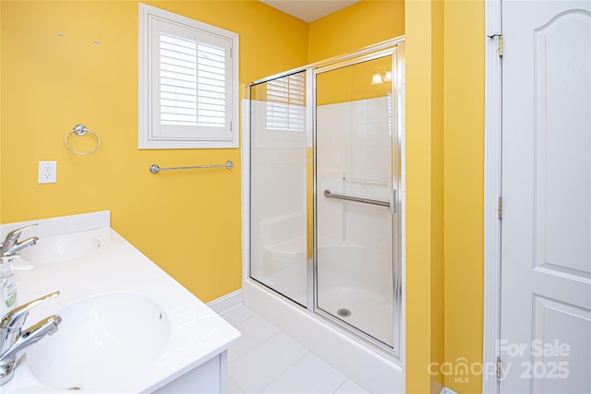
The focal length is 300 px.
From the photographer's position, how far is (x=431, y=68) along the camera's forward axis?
1.33 meters

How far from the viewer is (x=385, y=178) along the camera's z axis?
6.47ft

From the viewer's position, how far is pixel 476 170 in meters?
1.40

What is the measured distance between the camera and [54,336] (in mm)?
856

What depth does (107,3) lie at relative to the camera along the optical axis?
172 centimetres

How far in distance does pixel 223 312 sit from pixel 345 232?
46.7 inches

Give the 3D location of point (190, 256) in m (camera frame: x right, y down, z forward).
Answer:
(-0.78, 0.44, 2.23)

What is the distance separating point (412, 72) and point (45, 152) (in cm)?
189

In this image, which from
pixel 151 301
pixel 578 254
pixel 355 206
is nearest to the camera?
pixel 151 301

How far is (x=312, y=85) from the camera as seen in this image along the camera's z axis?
1.99m

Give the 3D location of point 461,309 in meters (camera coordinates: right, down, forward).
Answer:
(0.82, 0.56, 1.49)

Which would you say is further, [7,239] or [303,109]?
[303,109]

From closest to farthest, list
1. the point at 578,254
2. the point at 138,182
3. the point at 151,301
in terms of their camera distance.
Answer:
the point at 151,301 < the point at 578,254 < the point at 138,182

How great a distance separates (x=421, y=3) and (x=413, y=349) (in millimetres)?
1601

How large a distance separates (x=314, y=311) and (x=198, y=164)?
4.33 feet

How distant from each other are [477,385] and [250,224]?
179 cm

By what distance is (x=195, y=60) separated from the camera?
2090 millimetres

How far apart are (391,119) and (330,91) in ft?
1.92

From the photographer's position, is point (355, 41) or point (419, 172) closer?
point (419, 172)

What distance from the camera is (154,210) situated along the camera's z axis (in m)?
2.02

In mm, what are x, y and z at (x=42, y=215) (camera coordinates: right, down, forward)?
(-1336, 98, 1588)

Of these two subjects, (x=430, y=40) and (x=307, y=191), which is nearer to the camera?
(x=430, y=40)

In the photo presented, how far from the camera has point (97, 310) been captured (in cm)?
98
